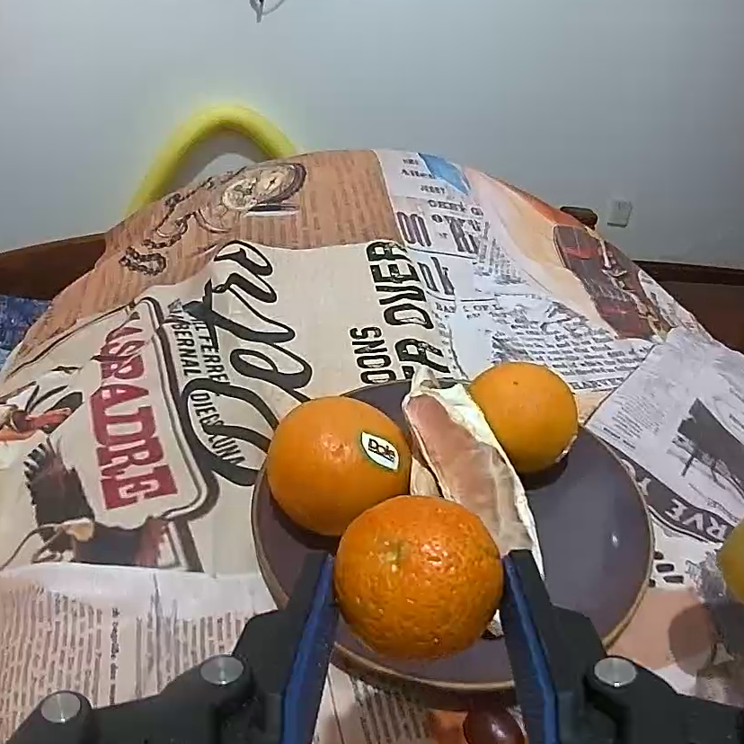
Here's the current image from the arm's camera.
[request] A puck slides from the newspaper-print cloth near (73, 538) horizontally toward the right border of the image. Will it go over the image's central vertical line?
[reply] yes
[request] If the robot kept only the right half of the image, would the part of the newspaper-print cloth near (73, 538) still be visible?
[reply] no
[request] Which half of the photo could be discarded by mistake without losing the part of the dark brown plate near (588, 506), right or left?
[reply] left
